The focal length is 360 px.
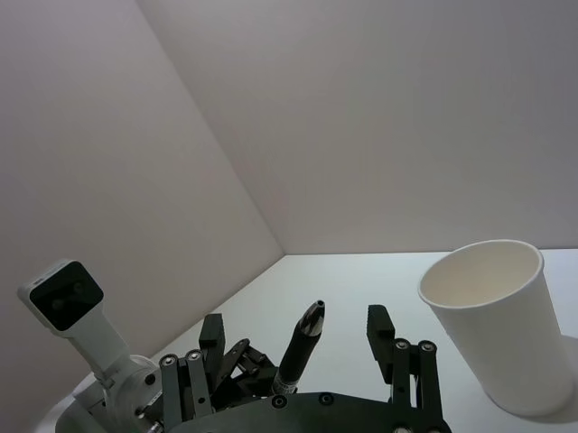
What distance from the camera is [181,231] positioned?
83.2 centimetres

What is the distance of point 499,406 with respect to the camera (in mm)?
281

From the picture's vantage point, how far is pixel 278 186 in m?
0.795

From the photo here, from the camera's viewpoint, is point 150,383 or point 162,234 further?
point 162,234

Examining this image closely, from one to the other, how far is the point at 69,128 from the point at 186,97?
266mm

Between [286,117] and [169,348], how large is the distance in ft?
1.822

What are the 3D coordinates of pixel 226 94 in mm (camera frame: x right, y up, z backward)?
(-128, 259, -749)

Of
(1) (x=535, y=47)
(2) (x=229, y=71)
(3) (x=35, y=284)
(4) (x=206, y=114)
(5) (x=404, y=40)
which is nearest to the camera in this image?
(3) (x=35, y=284)

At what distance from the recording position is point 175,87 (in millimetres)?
845

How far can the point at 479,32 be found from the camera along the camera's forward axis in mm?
347

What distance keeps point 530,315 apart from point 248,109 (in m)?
0.612

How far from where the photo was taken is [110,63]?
772mm

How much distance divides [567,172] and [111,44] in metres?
0.859

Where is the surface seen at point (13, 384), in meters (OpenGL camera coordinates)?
(-0.504, -0.311, -0.652)

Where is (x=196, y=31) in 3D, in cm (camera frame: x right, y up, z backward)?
(-17.9, 36.9, -70.0)

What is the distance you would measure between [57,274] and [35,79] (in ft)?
2.072

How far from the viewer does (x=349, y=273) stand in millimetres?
654

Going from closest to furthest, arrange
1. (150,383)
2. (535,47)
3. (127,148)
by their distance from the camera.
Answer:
(150,383), (535,47), (127,148)

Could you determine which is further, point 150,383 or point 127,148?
point 127,148

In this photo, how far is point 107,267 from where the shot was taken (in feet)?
2.440

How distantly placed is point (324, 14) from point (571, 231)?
1.293ft

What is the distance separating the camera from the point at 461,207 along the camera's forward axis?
1.553ft
